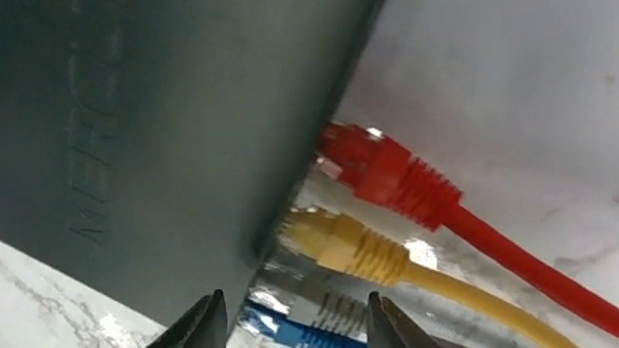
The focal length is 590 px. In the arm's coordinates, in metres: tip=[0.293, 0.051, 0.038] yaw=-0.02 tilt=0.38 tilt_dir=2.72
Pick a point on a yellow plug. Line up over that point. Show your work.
Yellow plug: at (339, 243)
Going straight down, the gripper lands at: (318, 259)
Gap right in the picture ≈ 0.007 m
Gap up in the picture ≈ 0.012 m
Picture right, in the arm's axes = (cos(yaw), sin(yaw)) = (cos(-0.02), sin(-0.02)) = (1.000, -0.020)
Picture up, in the arm's axes = (-sin(yaw), cos(yaw)) = (0.020, 1.000)
Move = gap right * picture right + gap up * picture up = 0.007 * (1.000, -0.020) + 0.012 * (0.020, 1.000) = (0.007, 0.012) m
Target = tip + move = (0.293, 0.051) + (0.007, 0.012) = (0.300, 0.063) m
Distance to move = sqrt(0.007^2 + 0.012^2) = 0.014 m
Lined up before moving (within 0.02 m)? 0.014 < 0.02, so yes
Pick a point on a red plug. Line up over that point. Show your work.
Red plug: at (380, 167)
Going straight down, the gripper lands at: (318, 259)
Gap right in the picture ≈ 0.015 m
Gap up in the picture ≈ 0.038 m
Picture right, in the arm's axes = (cos(yaw), sin(yaw)) = (cos(-0.02), sin(-0.02)) = (1.000, -0.020)
Picture up, in the arm's axes = (-sin(yaw), cos(yaw)) = (0.020, 1.000)
Move = gap right * picture right + gap up * picture up = 0.015 * (1.000, -0.020) + 0.038 * (0.020, 1.000) = (0.016, 0.038) m
Target = tip + move = (0.293, 0.051) + (0.016, 0.038) = (0.309, 0.089) m
Distance to move = sqrt(0.016^2 + 0.038^2) = 0.041 m
Lined up before moving (within 0.02 m)? 0.041 >= 0.02, so no
